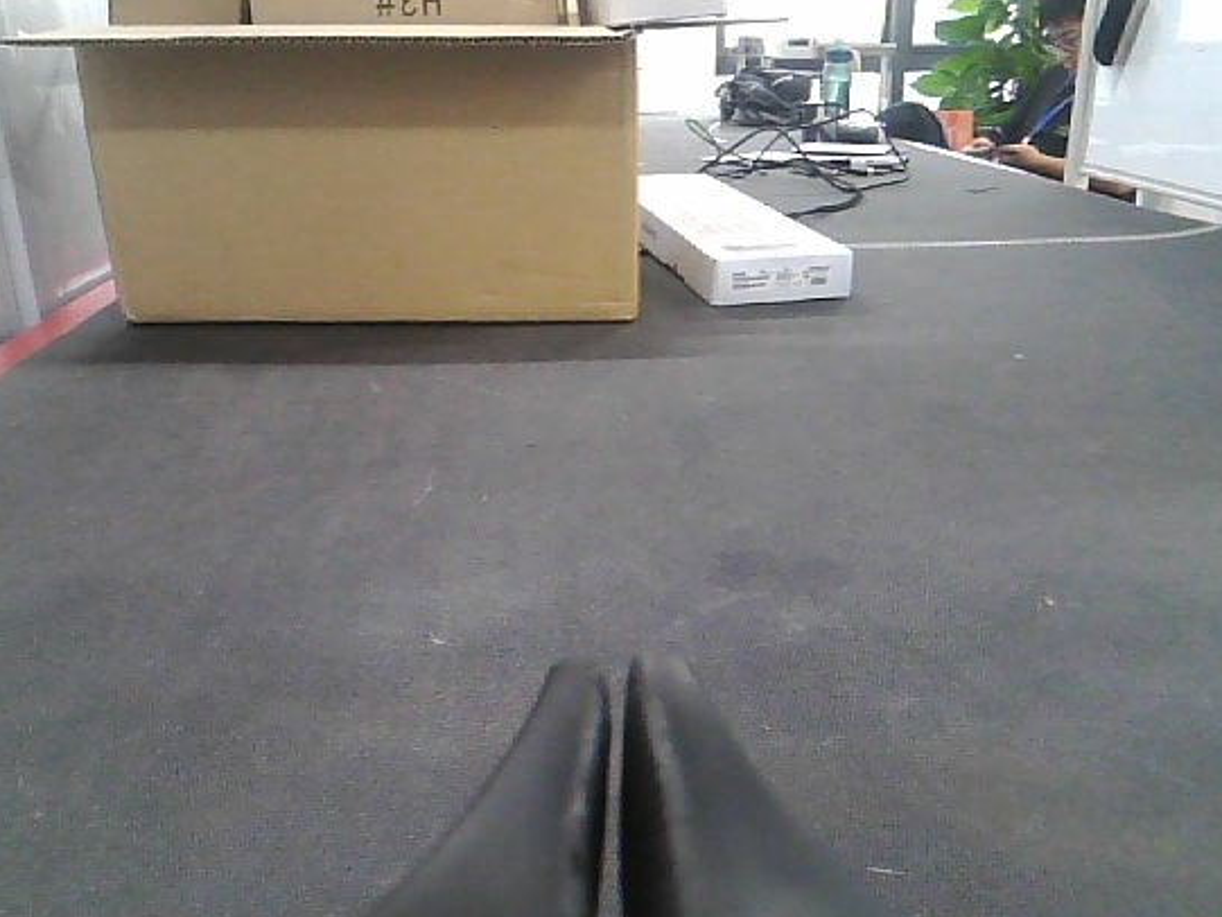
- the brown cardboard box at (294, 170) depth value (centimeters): 92.0
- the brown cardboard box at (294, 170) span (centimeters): 43.8
